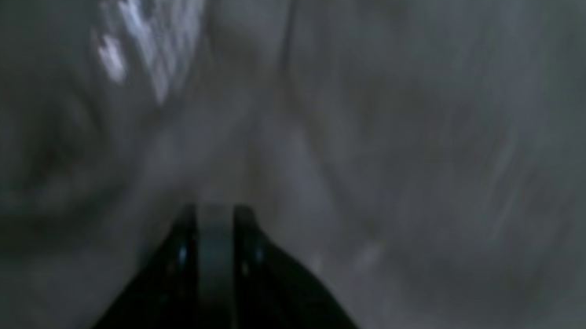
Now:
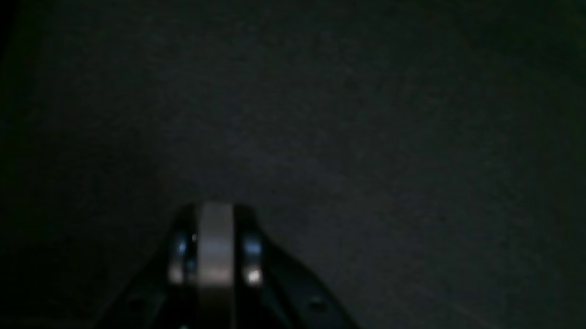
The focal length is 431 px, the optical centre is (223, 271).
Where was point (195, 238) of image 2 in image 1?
on the gripper
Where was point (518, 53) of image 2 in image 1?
out of view
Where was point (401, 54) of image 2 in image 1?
out of view
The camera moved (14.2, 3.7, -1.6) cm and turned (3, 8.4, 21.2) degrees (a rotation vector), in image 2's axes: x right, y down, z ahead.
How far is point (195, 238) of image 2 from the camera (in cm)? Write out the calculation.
Same point in image 1: it moves with the camera, so can't triangulate
Depth ≈ 9.7 cm
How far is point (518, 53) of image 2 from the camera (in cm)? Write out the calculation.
Same point in image 1: out of view, so can't triangulate
Depth ≈ 18.2 cm
